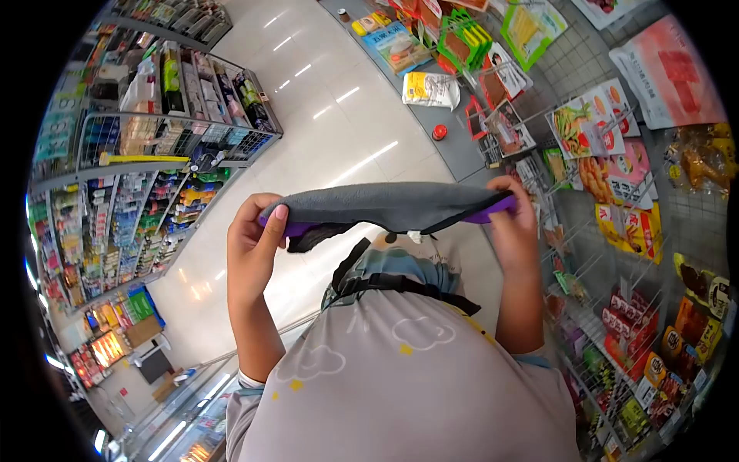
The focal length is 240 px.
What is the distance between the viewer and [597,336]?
0.719 m

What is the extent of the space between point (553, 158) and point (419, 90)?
82.3cm

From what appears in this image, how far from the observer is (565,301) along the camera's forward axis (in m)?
1.026

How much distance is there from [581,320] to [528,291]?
3.903ft

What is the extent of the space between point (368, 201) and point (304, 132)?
1.525m

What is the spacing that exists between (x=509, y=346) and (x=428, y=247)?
279 mm

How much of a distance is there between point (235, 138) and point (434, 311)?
1384 mm

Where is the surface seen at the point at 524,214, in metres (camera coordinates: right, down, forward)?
(0.170, -0.022, 0.257)

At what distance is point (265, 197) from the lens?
0.243 meters

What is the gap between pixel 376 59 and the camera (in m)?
1.185

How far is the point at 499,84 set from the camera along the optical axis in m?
0.630

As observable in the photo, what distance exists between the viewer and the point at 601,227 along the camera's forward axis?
515 millimetres

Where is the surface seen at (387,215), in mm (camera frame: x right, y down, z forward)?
(0, -21, 319)

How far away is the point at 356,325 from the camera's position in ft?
0.939

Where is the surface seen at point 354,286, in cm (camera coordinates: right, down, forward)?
(-5.5, 9.1, 38.6)

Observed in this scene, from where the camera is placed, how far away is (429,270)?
431mm

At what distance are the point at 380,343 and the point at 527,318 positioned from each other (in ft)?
0.760

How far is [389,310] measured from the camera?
300mm
